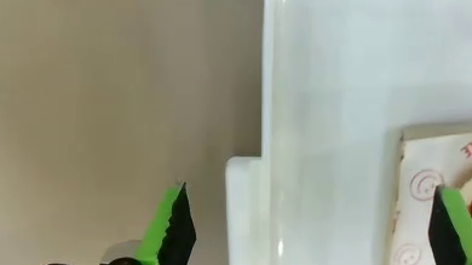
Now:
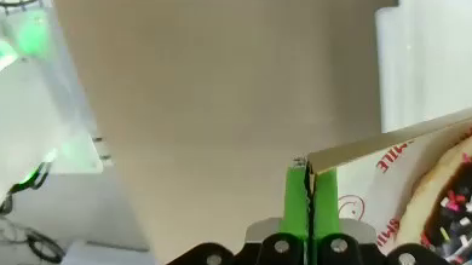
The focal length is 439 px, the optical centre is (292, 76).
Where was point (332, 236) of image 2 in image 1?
on the gripper
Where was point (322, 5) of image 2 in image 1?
[165, 136]
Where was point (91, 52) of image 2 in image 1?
out of view
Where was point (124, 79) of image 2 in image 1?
out of view
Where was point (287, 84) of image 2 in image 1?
[120, 226]
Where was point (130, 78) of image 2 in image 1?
out of view
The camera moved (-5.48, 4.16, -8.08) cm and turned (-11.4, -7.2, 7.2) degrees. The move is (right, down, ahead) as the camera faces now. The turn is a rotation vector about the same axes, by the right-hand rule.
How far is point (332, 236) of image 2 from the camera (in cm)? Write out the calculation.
Same point in image 1: it moves with the camera, so can't triangulate
Estimated depth ≈ 10.5 cm
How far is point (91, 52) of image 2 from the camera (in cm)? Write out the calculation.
Same point in image 1: out of view, so can't triangulate
Estimated depth ≈ 32.5 cm
